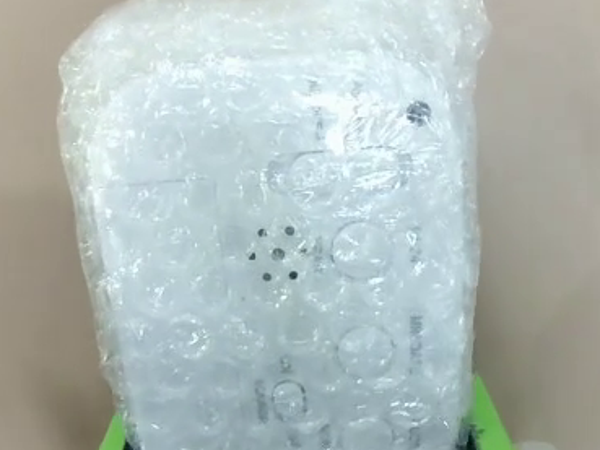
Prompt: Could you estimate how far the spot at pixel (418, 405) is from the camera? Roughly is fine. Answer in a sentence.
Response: The spot at pixel (418, 405) sits about 11 centimeters away.

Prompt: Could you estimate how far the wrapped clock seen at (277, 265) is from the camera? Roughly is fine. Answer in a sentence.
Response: The wrapped clock seen at (277, 265) sits about 11 centimeters away.

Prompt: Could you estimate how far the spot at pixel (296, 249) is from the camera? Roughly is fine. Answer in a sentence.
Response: The spot at pixel (296, 249) sits about 11 centimeters away.

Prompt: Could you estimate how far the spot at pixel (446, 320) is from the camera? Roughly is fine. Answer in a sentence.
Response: The spot at pixel (446, 320) sits about 11 centimeters away.

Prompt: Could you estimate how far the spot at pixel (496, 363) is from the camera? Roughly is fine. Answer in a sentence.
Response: The spot at pixel (496, 363) sits about 17 centimeters away.

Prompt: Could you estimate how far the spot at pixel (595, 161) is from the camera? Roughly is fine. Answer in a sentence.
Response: The spot at pixel (595, 161) sits about 16 centimeters away.

